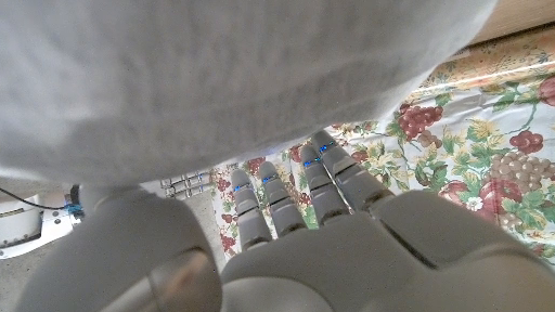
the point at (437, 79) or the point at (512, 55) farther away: the point at (437, 79)
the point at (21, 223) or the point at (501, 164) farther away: the point at (501, 164)
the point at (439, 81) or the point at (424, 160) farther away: the point at (424, 160)
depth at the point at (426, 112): 0.59 m
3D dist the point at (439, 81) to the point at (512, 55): 0.05 m
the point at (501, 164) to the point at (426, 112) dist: 0.17 m
